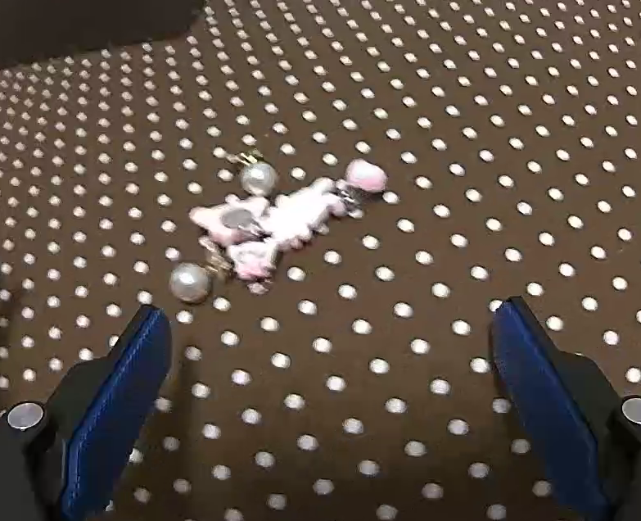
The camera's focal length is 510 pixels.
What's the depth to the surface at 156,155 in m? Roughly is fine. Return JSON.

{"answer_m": 0.19}

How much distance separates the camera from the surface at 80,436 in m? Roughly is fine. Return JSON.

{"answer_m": 0.07}

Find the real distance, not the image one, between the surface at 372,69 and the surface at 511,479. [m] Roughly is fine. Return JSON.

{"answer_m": 0.16}

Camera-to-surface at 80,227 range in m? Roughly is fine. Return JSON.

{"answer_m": 0.18}

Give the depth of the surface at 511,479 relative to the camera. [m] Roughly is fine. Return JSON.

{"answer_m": 0.11}

